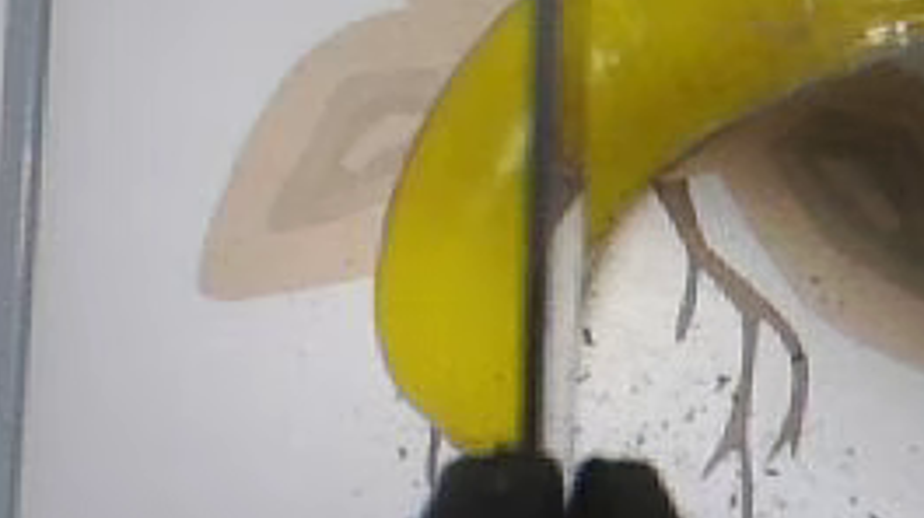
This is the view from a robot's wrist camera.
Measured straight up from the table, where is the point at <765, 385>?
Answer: approximately 0.00 m
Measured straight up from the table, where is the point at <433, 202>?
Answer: approximately 0.03 m
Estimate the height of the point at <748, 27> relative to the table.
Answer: approximately 0.03 m
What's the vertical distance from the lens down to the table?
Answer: approximately 0.28 m
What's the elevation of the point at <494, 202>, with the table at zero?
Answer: approximately 0.03 m
